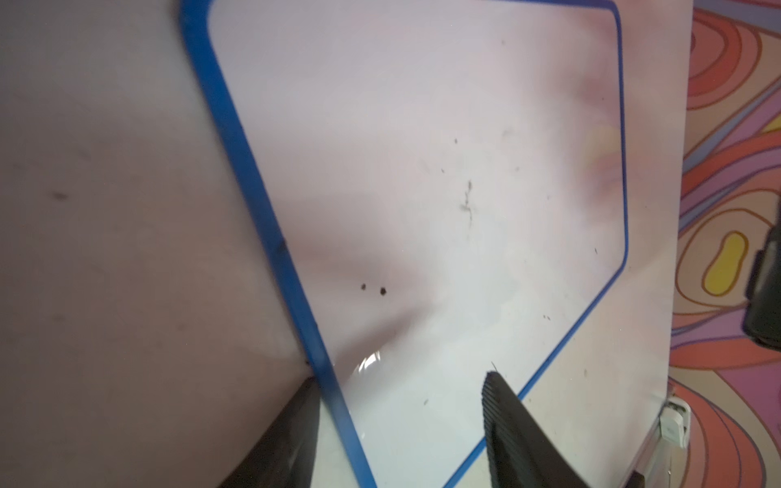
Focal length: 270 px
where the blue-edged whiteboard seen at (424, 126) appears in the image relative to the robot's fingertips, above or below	Above
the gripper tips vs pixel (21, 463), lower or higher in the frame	Higher
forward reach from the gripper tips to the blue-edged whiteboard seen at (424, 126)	0.059 m
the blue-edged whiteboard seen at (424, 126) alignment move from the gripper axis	Right 0.014 m, up 0.076 m
